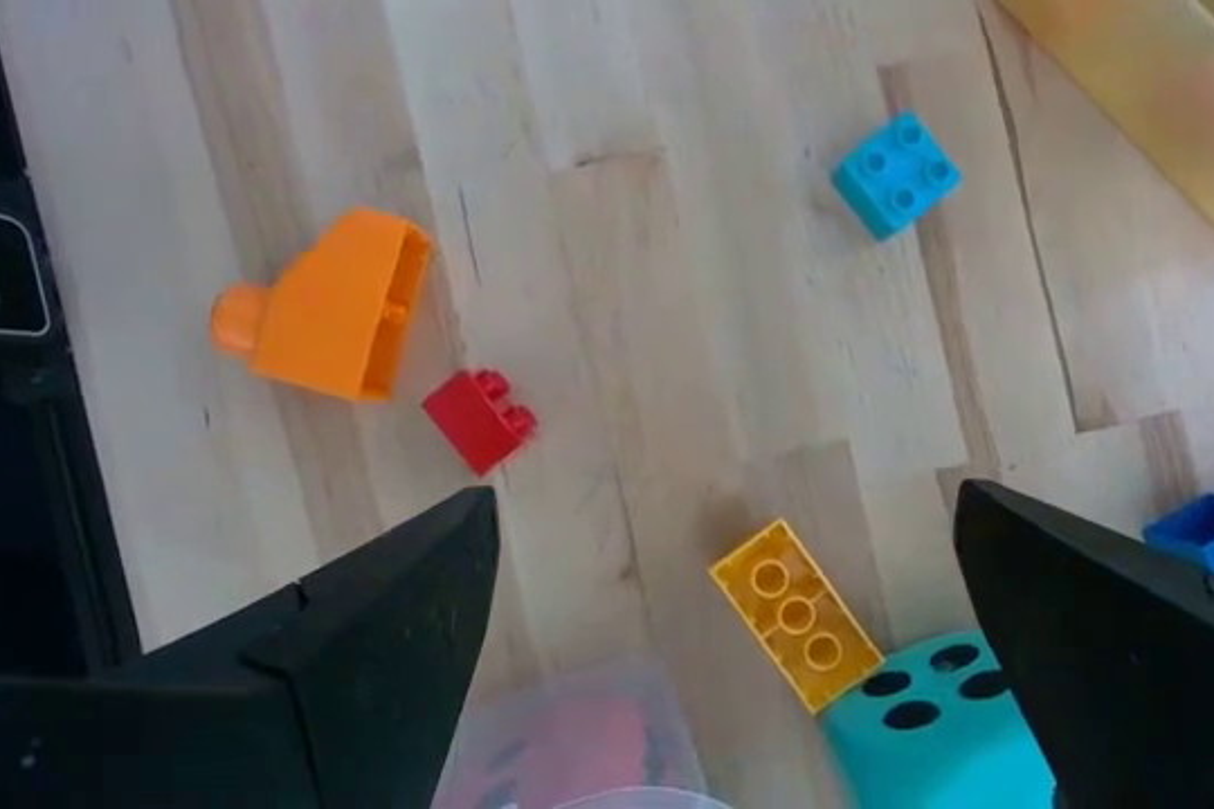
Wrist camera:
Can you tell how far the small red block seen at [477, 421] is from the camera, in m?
0.244 m.
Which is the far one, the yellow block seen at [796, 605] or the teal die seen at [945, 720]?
The yellow block.
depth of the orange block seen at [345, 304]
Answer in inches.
9.6 in.
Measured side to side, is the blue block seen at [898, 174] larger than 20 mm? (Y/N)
Y.
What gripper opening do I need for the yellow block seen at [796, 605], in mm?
34 mm.
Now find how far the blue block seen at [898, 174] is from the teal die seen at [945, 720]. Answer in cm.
18.3 cm.
